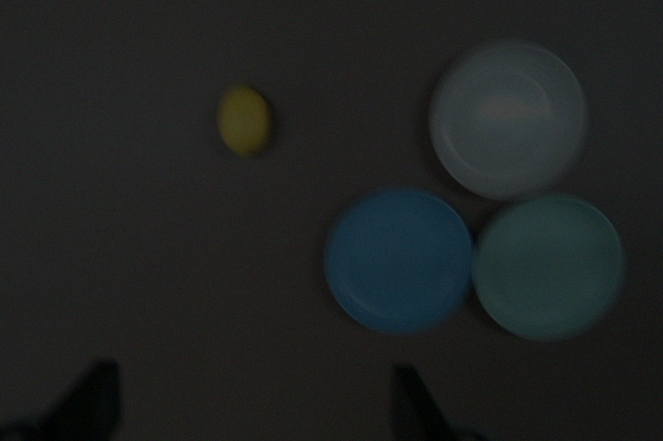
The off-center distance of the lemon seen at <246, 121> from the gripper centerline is 3.9cm to the left.
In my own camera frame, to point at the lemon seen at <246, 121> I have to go up.
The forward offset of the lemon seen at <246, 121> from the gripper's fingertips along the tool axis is 41.4cm.
